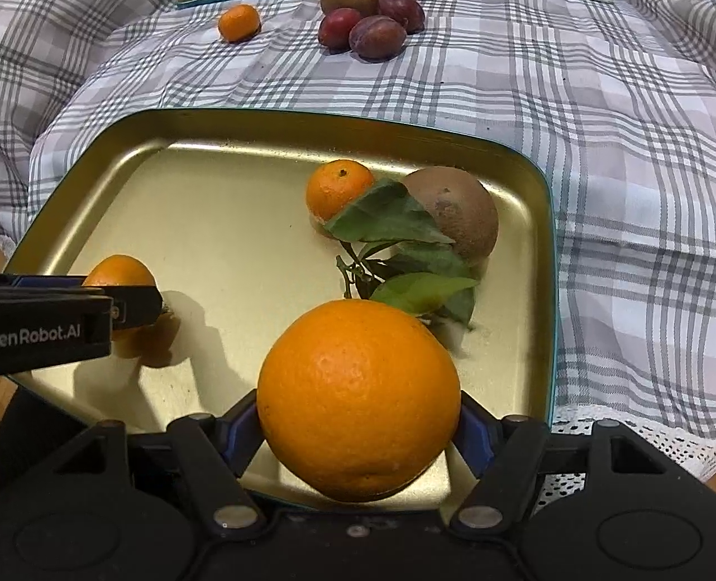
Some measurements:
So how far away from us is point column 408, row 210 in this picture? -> 13.7 cm
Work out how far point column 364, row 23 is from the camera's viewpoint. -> 27.9 cm
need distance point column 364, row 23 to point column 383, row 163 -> 13.3 cm
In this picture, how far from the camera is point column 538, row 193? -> 21.4 cm
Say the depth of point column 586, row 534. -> 4.6 cm
